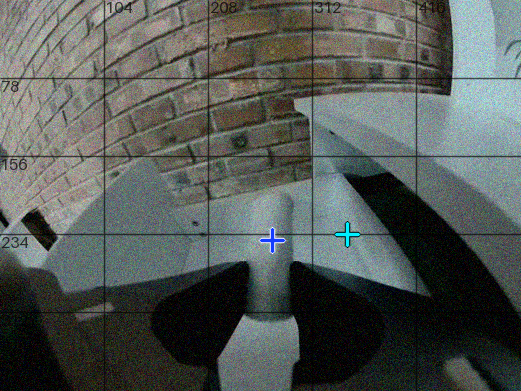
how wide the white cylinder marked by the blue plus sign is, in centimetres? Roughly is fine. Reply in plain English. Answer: The white cylinder marked by the blue plus sign has a width of 3cm.
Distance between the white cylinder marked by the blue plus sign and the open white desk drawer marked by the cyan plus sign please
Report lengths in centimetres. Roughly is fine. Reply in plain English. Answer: The white cylinder marked by the blue plus sign and the open white desk drawer marked by the cyan plus sign sit about 18cm from each other.
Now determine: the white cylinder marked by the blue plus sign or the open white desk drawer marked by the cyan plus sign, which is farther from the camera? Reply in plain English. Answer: Depth comparison of the white cylinder marked by the blue plus sign and the open white desk drawer marked by the cyan plus sign: the farther is the open white desk drawer.
